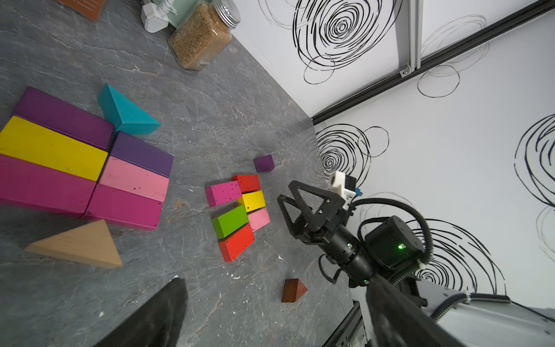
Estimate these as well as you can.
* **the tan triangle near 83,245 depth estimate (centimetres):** 15
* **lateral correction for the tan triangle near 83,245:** left
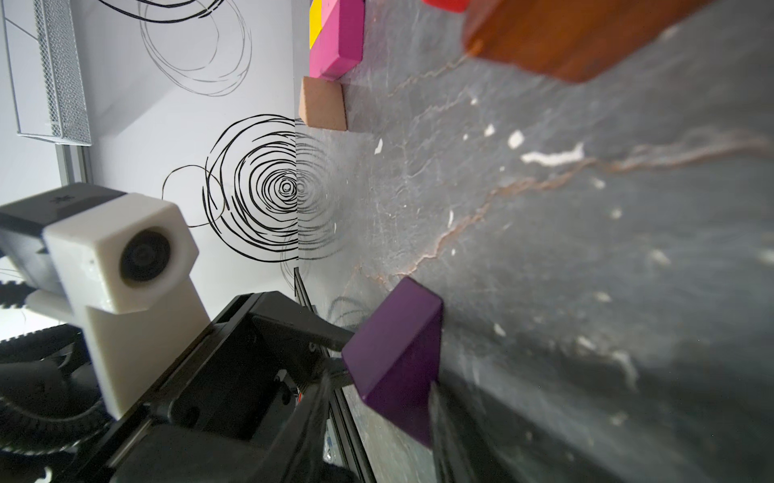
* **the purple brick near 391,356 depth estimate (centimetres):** 9
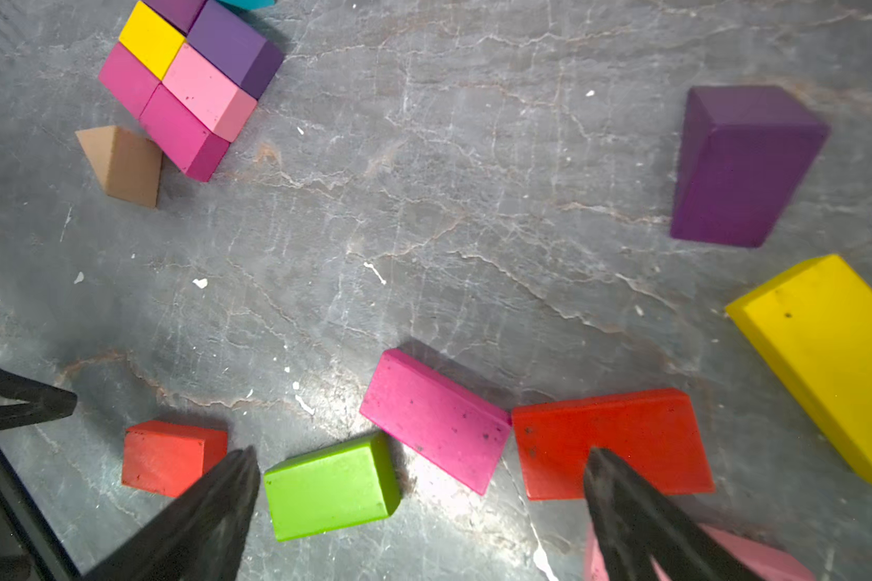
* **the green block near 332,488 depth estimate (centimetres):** 15
